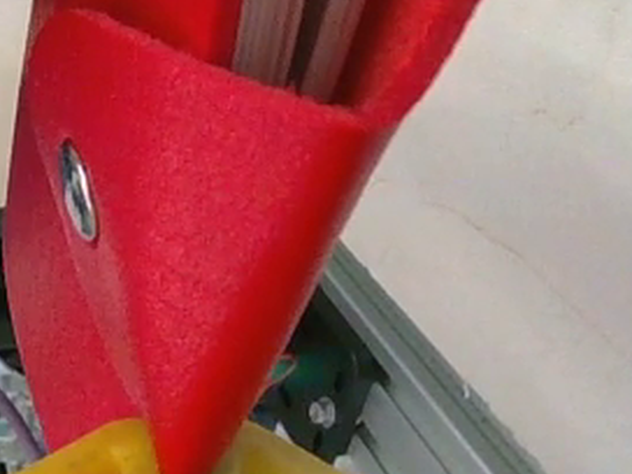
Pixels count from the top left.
### What's the camera depth reading for the spot at column 616, row 282, in mm?
301 millimeters.

### How distant is the spot at column 133, row 333 from the spot at column 616, row 282, in mm?
246 millimeters.

### Depth check: which is nearer the camera, the spot at column 305, row 119 or the spot at column 98, row 433?
The spot at column 305, row 119.

### The spot at column 328, row 59 is how far from the camera, in mm?
63 millimeters.

### Please tell me the depth of the spot at column 17, row 36 as seen from the camera. (Unit: mm)
678 millimeters.

### Straight-line distance, the spot at column 352, row 379 to the spot at column 98, row 433, in mm?
331 millimeters.

### What depth would a depth sensor at the camera report for the spot at column 133, row 333, in mm?
79 millimeters.

### From where this photo was taken, how far away is the spot at column 352, row 379, in mm?
413 millimeters.

